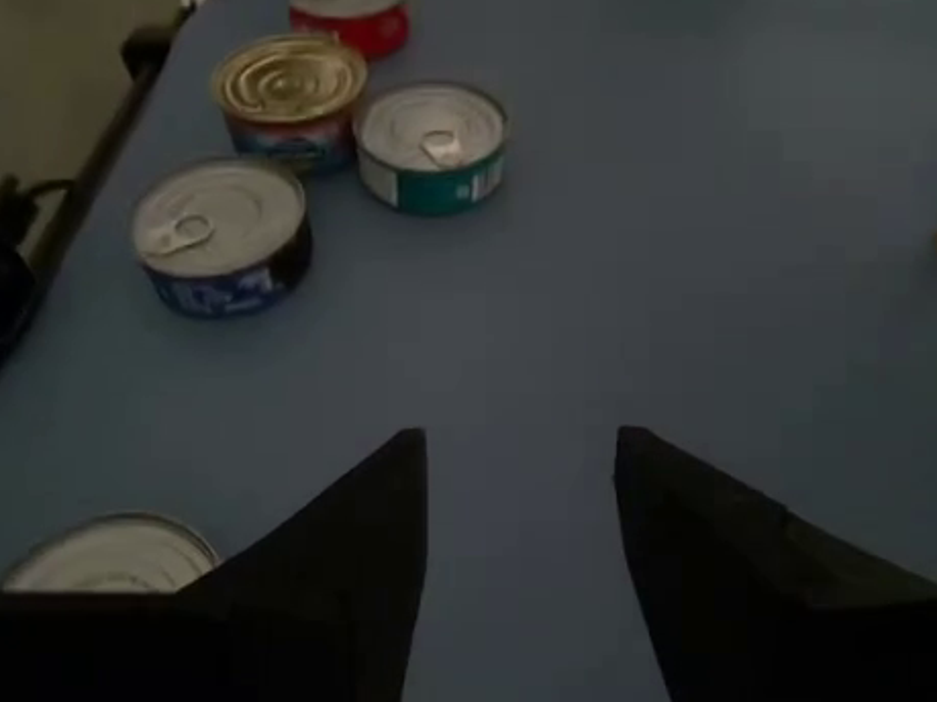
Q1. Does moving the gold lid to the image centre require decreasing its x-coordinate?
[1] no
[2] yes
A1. 1

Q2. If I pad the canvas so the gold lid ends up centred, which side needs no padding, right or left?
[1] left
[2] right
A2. 2

